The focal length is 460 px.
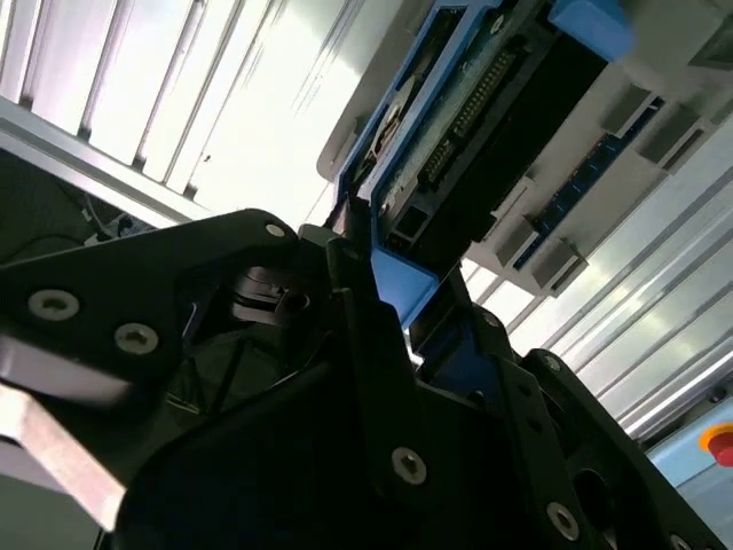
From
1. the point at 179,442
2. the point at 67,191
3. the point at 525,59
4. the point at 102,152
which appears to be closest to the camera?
the point at 179,442

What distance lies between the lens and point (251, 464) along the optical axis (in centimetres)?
6.2

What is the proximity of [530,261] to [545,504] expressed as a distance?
296mm

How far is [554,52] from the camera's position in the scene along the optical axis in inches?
3.78

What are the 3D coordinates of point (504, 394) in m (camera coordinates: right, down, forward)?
(0.028, 0.024, 0.091)

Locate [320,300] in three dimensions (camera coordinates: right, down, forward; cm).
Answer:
(-1.0, 0.7, 10.8)

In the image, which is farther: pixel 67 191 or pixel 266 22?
pixel 67 191

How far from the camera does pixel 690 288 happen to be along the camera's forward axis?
362mm

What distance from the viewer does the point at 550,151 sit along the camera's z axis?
304 mm

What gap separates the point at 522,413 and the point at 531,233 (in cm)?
24.4

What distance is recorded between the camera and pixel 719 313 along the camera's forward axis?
37.3 cm

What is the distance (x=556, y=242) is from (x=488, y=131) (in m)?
0.258

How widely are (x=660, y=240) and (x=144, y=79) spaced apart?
15.25 inches

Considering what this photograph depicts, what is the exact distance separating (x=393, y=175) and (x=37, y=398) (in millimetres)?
109

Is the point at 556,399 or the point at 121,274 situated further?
the point at 556,399

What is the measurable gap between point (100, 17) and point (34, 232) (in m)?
1.233

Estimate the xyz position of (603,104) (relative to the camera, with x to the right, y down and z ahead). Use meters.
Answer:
(0.153, -0.108, 0.289)

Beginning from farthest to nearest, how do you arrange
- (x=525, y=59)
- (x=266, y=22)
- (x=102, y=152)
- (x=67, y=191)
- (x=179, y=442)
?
1. (x=67, y=191)
2. (x=102, y=152)
3. (x=266, y=22)
4. (x=525, y=59)
5. (x=179, y=442)

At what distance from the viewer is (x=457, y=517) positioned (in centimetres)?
6.7

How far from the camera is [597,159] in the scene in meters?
0.295

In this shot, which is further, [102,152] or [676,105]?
[102,152]

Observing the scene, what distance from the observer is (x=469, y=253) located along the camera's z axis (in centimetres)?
34.2

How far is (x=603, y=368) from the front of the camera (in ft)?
1.334
